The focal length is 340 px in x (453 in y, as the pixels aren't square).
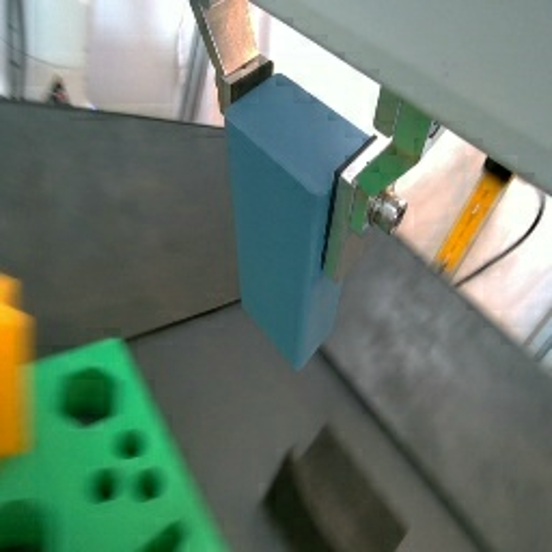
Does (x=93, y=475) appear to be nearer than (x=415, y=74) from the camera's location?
No

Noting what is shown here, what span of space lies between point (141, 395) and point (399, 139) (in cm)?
29.8

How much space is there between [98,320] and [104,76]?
0.706 meters

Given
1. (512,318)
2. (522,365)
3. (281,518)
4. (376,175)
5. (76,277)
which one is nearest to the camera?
(376,175)

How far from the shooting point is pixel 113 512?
0.821 ft

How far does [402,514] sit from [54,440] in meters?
0.386

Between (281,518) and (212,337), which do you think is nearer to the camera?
(281,518)

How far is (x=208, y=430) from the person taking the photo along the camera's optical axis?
1.263ft

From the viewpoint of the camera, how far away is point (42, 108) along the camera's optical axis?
0.353 meters

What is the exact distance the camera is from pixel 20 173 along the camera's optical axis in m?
0.337

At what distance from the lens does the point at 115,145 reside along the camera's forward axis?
0.408m

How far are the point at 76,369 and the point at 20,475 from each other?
0.081 m

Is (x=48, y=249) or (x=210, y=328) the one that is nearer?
(x=48, y=249)

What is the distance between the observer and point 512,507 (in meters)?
0.433

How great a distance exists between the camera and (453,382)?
1.621 feet

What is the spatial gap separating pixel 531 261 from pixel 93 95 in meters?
1.023

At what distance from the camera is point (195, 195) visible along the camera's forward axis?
19.28 inches

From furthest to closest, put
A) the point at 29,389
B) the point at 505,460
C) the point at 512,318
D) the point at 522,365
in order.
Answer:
the point at 512,318, the point at 522,365, the point at 505,460, the point at 29,389

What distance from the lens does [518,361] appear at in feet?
1.599

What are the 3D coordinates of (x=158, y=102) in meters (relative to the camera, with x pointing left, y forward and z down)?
(0.332, 1.003, -0.394)

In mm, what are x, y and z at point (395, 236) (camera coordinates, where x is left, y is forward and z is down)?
(-222, 592, -56)

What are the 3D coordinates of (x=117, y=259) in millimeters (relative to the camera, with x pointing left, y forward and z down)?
(183, 405, -17)

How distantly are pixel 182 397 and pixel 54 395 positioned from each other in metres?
0.141
